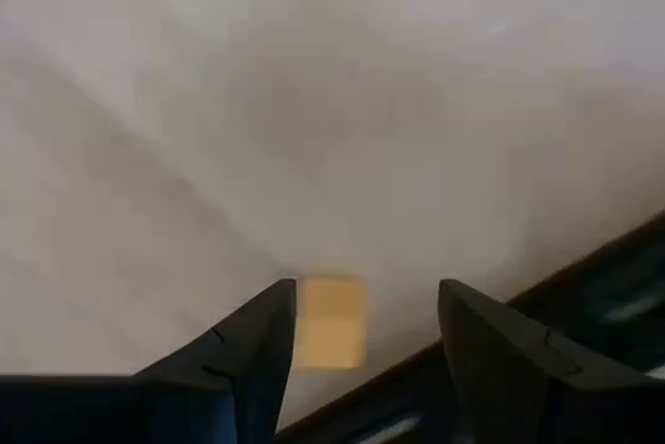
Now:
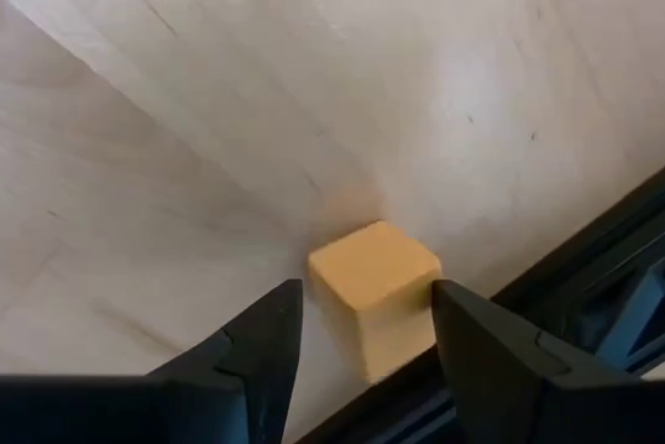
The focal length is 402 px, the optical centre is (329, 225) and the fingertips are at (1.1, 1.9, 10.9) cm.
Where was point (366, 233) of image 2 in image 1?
[336, 283]
